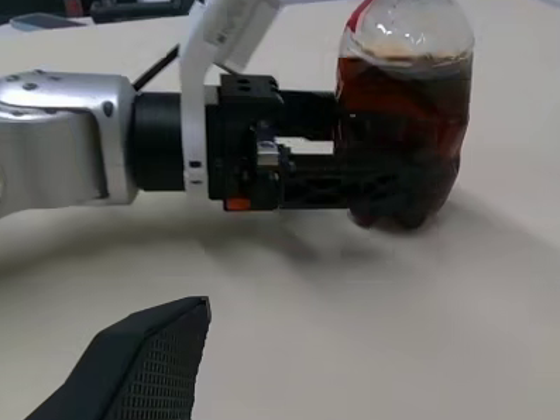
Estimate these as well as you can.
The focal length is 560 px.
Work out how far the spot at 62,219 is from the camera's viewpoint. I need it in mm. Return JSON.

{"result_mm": 330}

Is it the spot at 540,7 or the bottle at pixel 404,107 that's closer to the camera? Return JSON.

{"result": "bottle at pixel 404,107"}

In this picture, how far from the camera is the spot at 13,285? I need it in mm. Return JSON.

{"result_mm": 286}

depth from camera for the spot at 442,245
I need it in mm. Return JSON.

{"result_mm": 302}

